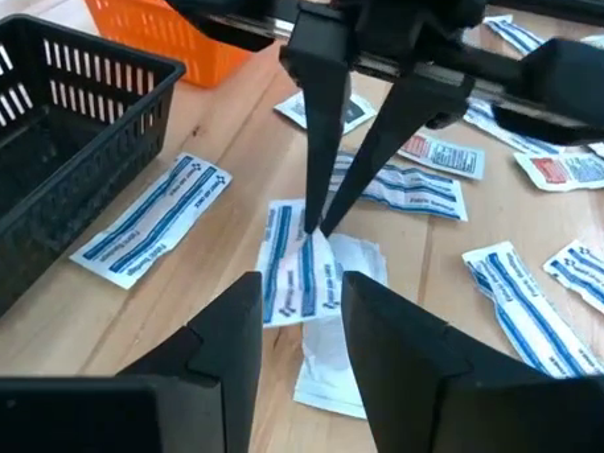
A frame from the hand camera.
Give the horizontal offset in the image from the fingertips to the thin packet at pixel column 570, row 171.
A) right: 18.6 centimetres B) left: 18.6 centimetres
A)
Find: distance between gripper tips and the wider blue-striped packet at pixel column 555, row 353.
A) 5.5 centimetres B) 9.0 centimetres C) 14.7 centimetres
C)
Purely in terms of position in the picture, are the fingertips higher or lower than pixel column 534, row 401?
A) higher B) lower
A)
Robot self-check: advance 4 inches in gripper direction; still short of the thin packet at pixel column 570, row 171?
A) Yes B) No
A)
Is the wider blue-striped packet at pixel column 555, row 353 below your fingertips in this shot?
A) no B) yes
B)
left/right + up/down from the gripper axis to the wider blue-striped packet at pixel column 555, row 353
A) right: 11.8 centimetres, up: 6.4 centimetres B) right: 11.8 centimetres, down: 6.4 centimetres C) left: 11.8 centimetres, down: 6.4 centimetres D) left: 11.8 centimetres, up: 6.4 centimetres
B)
